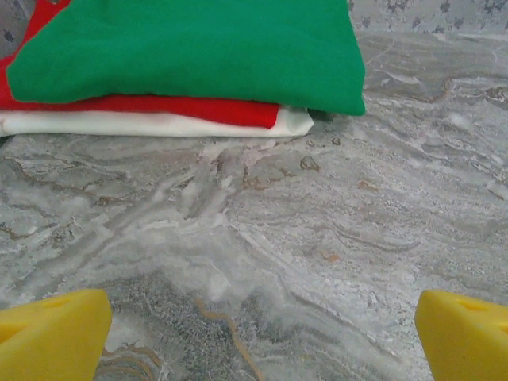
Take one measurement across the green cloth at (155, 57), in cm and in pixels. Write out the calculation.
Actual span ≈ 23.8 cm
Edge pixels: (17, 57), (360, 57)
Span in pixels = 360 - 17 = 343 px
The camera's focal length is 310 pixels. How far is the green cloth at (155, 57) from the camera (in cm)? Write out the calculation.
Distance from the camera = focal length · actual span / span in pixels = 310 · 23.8 / 343 = 21.5 cm
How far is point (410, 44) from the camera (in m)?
0.345
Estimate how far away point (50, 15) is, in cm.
32.8
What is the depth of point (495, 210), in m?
0.199
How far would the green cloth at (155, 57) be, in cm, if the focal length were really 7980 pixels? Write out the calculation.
Distance from the camera = focal length · actual span / span in pixels = 7980 · 23.8 / 343 = 553.7 cm
